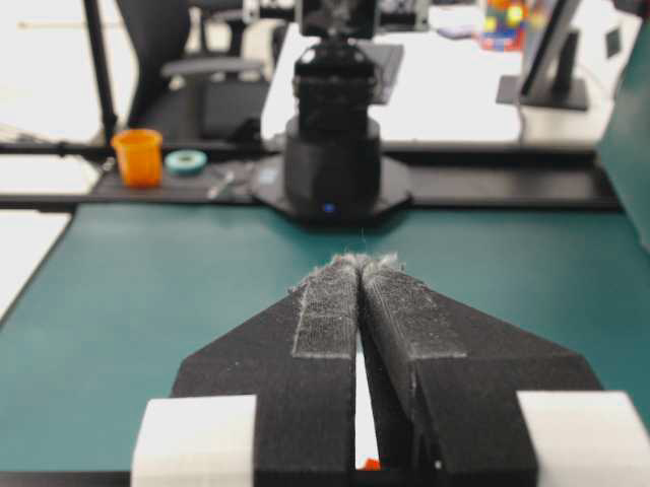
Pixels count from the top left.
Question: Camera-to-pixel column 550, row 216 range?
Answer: Pixel column 550, row 216 sits 835 mm from the camera.

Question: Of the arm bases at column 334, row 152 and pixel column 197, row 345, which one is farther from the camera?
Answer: Of pixel column 197, row 345 and the arm bases at column 334, row 152, the one with the larger depth is the arm bases at column 334, row 152.

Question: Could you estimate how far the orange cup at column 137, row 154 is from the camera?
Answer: The z-distance from the camera to the orange cup at column 137, row 154 is 816 mm.

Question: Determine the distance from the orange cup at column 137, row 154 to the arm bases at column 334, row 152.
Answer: The vector from the orange cup at column 137, row 154 to the arm bases at column 334, row 152 has a length of 254 mm.

